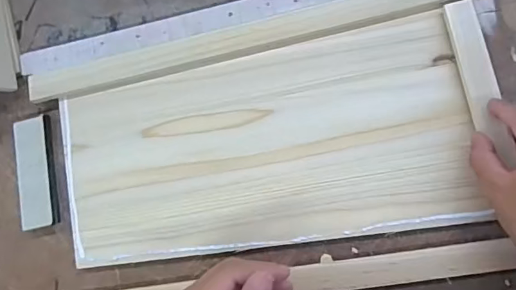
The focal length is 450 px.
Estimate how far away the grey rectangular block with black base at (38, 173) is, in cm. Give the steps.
Edge pixels: (29, 118), (40, 229)
Physical span ~ 11.4 cm
Span in the image = sqrt((40 - 29)**2 + (229 - 118)**2) = 112 px
Distance = focal length * physical span / span in the image = 450 * 11.4 / 112 = 45.8 cm
